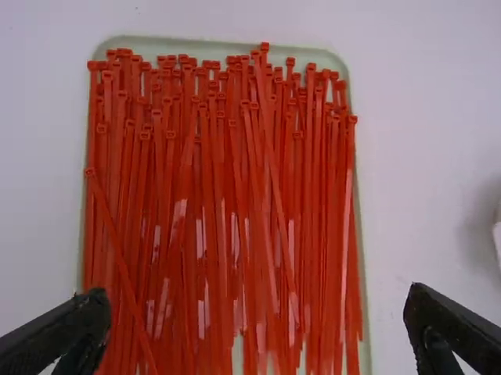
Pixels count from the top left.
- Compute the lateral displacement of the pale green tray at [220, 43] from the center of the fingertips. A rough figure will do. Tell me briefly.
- Roughly 4 centimeters left.
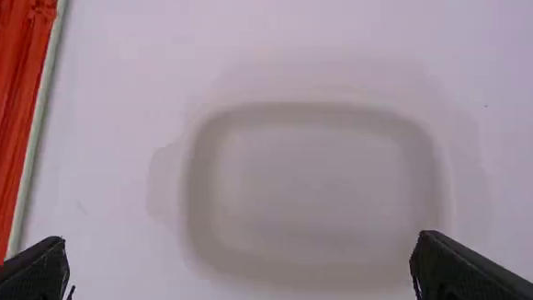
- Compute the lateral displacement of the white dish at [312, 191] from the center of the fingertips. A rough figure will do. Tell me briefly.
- Roughly 6 centimeters right.
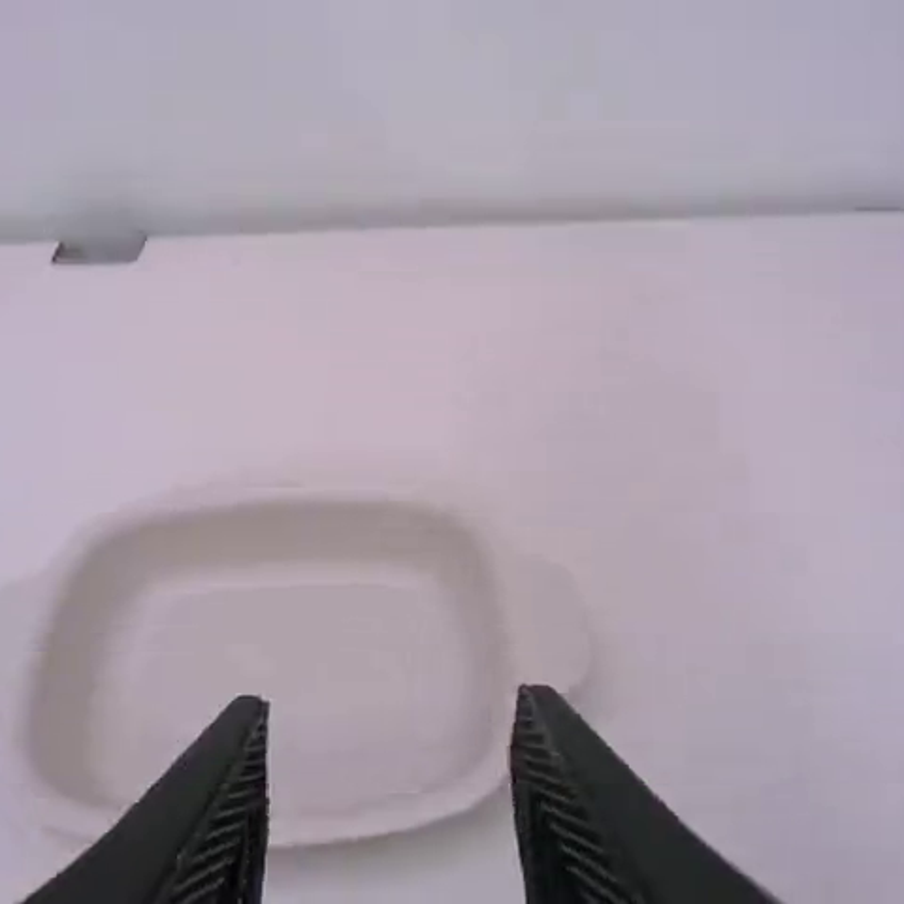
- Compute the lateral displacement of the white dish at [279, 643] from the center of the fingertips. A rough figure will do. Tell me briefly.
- Roughly 5 centimeters left.
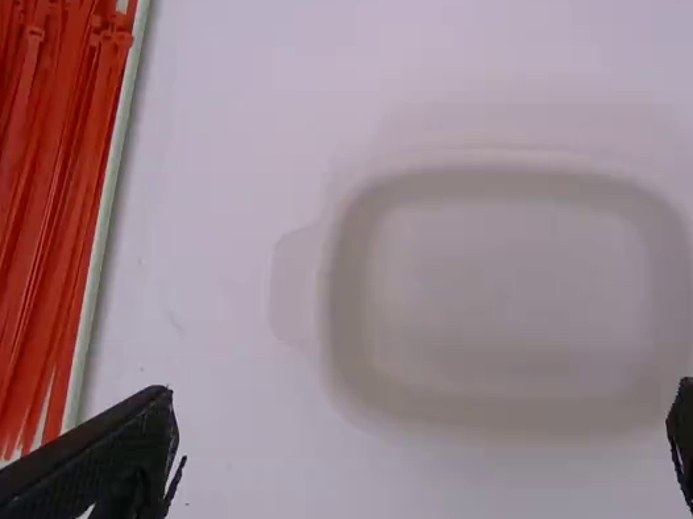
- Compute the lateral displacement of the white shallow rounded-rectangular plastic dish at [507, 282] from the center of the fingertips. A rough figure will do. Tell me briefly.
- Roughly 5 centimeters right.
